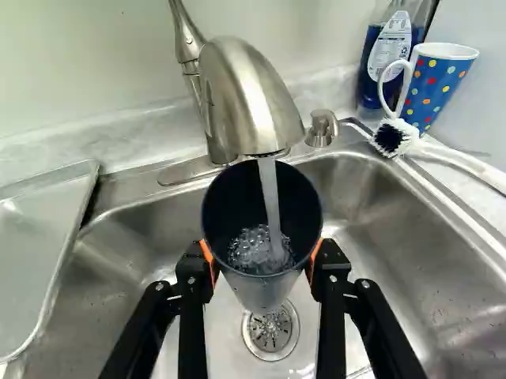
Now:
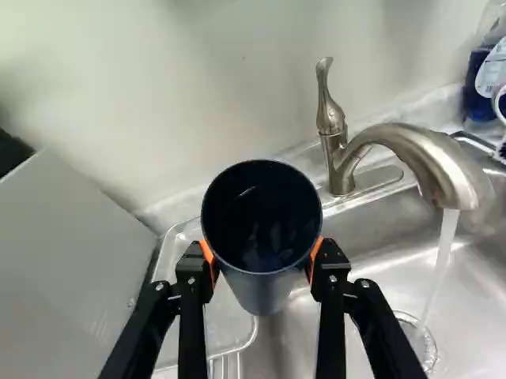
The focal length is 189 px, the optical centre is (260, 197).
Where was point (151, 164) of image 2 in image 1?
out of view
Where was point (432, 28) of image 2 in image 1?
out of view
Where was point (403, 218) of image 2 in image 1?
hidden
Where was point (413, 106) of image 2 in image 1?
[310, 79]
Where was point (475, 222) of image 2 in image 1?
[350, 206]
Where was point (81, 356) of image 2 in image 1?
out of view
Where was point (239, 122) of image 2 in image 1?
[83, 41]
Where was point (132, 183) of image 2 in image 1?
out of view
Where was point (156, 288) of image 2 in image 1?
on the gripper
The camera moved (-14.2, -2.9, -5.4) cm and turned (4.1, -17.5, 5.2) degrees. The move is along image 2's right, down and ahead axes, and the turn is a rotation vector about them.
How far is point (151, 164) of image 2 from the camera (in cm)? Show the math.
Match in image 1: out of view, so can't triangulate
Estimated depth ≈ 44.9 cm
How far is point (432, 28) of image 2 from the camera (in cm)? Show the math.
Match in image 1: out of view, so can't triangulate
Estimated depth ≈ 33.7 cm
